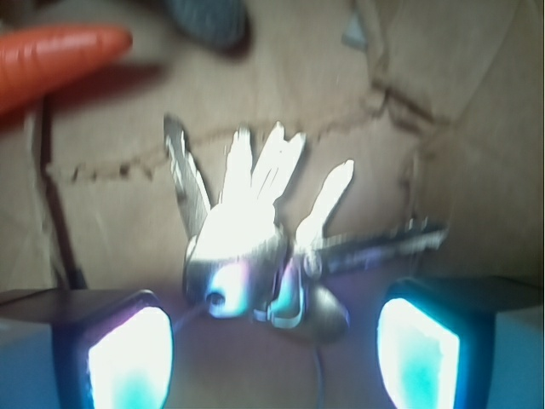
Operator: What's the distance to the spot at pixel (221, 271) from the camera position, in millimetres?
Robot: That's 76 mm.
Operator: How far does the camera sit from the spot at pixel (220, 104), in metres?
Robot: Estimated at 0.079 m.
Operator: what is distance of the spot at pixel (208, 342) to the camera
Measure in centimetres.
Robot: Depth: 8.2 cm.
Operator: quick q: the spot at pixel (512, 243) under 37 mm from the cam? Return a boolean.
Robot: False
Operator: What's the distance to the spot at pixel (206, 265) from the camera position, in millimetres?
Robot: About 77 mm from the camera.
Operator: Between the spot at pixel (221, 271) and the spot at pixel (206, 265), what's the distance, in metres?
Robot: Around 0.005 m, point to point.
